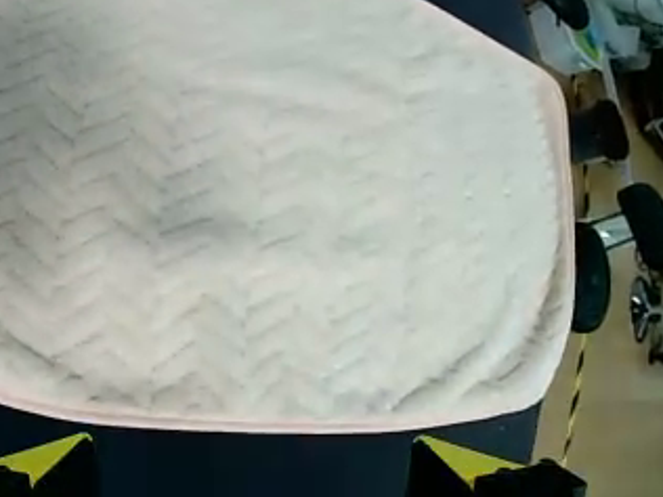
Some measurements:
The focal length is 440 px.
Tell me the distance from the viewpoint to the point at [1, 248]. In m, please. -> 0.180 m
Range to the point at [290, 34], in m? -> 0.274 m
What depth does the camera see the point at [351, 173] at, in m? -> 0.281 m
